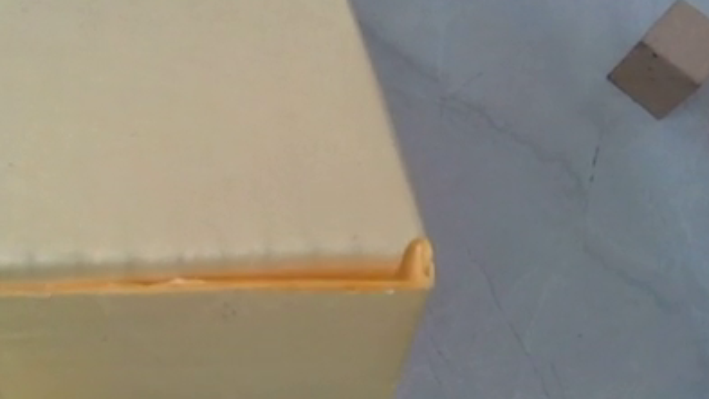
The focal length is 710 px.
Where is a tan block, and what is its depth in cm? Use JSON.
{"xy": [684, 46], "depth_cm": 28.5}
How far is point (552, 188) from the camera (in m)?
0.296
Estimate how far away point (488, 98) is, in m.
0.307
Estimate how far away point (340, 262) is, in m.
0.062
